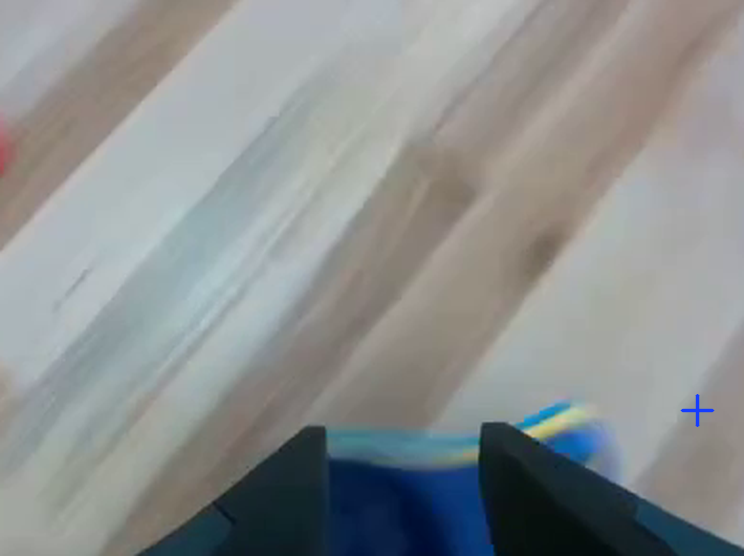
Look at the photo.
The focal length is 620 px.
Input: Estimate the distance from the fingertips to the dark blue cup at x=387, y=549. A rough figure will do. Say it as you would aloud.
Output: Fifteen centimetres
